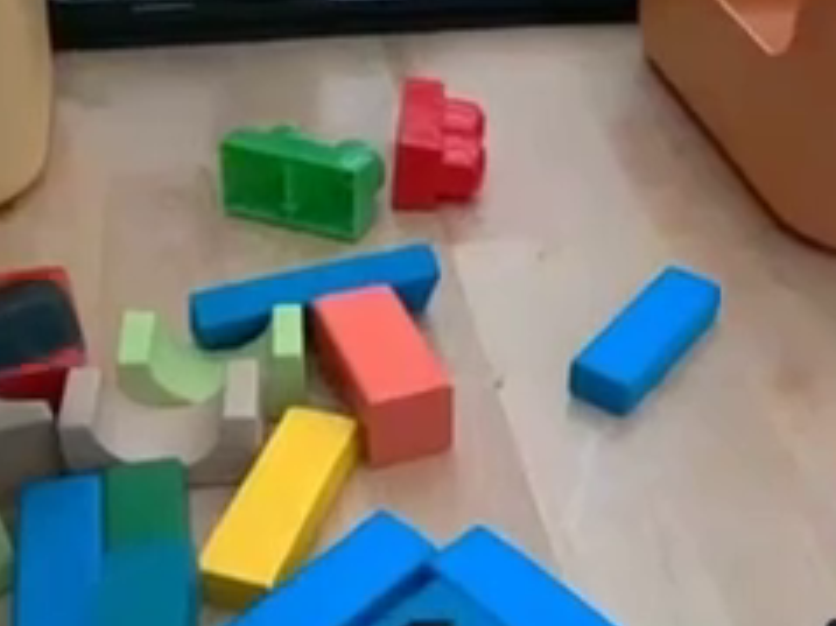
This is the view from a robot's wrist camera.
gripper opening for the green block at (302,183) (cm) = 3.6
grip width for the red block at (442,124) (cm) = 3.9
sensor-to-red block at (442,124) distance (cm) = 49.2
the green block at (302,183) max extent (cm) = 6.7
